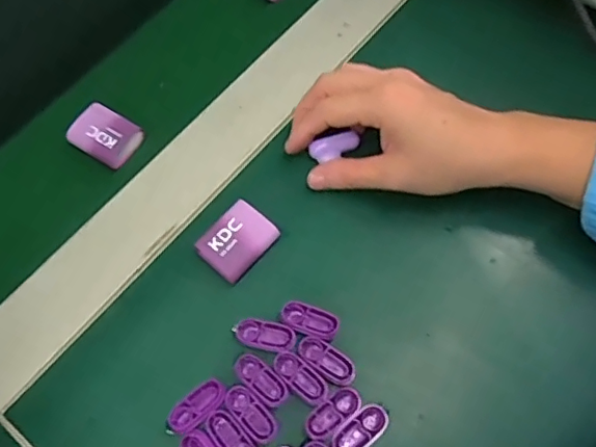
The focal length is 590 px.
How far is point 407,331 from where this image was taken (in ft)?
1.141

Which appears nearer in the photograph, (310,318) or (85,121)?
(310,318)

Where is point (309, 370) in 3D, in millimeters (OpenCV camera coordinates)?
(7, 82, 329)

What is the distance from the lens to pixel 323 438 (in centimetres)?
31.4

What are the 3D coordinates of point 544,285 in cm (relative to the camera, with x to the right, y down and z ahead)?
(14.7, 3.7, 35.8)

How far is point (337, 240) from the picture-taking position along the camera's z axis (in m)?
0.363

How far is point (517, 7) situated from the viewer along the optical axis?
0.436 meters

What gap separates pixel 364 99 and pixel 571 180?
4.91 inches

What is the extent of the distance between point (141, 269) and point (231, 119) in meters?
0.122

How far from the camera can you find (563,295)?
35.4 centimetres

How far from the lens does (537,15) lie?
434 millimetres

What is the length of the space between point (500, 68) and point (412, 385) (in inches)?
9.97

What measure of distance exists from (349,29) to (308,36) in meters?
0.032

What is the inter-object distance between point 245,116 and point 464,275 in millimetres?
180

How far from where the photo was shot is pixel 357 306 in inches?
13.80

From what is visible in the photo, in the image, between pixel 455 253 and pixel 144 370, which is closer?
pixel 144 370

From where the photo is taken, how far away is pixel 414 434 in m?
0.321

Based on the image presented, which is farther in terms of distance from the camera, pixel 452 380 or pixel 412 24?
pixel 412 24

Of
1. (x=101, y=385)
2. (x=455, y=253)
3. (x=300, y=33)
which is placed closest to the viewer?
(x=101, y=385)

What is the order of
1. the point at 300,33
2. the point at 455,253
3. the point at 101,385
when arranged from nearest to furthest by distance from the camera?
the point at 101,385 < the point at 455,253 < the point at 300,33

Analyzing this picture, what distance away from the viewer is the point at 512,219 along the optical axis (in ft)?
1.215

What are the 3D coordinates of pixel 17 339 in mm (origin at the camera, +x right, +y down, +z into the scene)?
(-168, 69, 345)

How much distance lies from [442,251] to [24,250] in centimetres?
27.6
